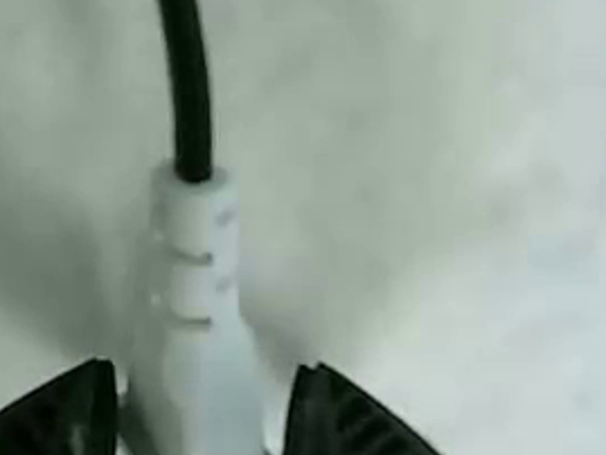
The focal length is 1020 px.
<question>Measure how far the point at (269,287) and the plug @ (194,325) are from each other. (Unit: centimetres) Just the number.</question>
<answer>1.7</answer>
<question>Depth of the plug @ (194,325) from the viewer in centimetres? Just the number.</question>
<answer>10.9</answer>
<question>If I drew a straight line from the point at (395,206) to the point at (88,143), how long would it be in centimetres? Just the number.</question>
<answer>3.6</answer>
